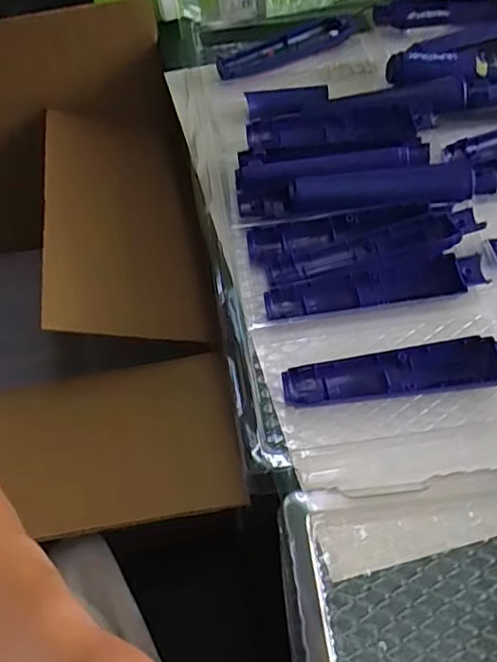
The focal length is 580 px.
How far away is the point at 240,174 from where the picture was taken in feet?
1.681

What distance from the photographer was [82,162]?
2.728ft

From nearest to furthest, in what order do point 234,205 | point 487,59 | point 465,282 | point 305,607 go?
1. point 305,607
2. point 465,282
3. point 234,205
4. point 487,59

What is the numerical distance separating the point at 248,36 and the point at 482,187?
37.3cm

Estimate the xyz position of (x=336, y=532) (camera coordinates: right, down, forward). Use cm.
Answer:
(5.4, 12.3, 35.8)

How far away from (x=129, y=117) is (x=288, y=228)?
390 mm

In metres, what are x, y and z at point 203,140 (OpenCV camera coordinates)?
(-0.042, -0.178, 0.545)

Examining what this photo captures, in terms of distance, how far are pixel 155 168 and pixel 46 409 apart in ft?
1.271

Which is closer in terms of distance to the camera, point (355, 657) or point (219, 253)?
point (355, 657)

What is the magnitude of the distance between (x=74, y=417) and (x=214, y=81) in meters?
0.434

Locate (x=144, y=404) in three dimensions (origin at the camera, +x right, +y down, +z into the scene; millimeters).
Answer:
(-128, 90, 712)

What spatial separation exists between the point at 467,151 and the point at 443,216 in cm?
10.6

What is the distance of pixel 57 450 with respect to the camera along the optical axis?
748mm

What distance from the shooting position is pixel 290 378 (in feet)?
1.362

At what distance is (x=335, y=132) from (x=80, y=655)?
462 millimetres

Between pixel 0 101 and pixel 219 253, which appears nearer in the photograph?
pixel 219 253

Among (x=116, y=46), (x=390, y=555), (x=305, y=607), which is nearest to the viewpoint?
(x=305, y=607)

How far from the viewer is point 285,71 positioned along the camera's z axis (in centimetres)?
66.5

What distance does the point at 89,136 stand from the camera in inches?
30.96

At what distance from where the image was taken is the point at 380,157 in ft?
1.678

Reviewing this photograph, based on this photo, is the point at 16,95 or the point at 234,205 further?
the point at 16,95

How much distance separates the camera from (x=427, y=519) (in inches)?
14.17

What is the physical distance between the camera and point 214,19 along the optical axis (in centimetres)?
70.5
